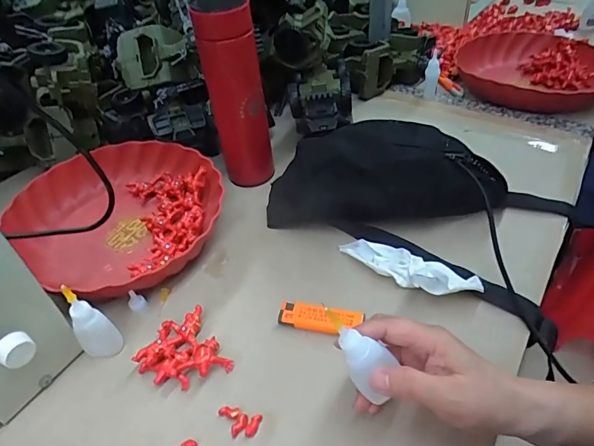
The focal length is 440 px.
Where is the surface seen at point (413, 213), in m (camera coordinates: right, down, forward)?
(0.132, -0.011, 0.496)

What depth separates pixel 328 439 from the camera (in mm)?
340

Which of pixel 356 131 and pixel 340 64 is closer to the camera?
pixel 356 131

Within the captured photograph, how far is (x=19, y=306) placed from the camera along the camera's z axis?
34.7cm

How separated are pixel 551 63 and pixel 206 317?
71.7 centimetres

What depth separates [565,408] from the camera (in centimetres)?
30.8

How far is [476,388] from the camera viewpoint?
29.0 centimetres

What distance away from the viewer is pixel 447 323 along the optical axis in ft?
1.389

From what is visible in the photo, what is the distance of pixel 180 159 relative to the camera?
1.888ft

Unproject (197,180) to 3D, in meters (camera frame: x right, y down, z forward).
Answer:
(-0.125, -0.053, 0.548)

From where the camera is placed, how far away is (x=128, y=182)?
59.6 cm

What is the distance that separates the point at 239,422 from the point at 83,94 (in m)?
0.467

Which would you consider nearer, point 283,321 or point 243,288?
point 283,321

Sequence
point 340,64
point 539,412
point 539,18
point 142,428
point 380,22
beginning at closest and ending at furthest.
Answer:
point 539,412 < point 142,428 < point 340,64 < point 380,22 < point 539,18

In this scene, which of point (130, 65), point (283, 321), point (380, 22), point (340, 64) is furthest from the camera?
point (380, 22)

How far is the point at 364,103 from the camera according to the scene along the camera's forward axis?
729mm

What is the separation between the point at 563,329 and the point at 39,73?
1.200 metres

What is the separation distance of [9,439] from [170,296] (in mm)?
176

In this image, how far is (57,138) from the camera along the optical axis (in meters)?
0.589

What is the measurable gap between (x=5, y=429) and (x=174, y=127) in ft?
1.250

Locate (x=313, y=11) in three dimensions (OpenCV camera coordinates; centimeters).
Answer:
(2.4, -30.2, 62.3)

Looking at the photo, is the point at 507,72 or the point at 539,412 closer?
the point at 539,412

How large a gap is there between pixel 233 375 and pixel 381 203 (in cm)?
24.2
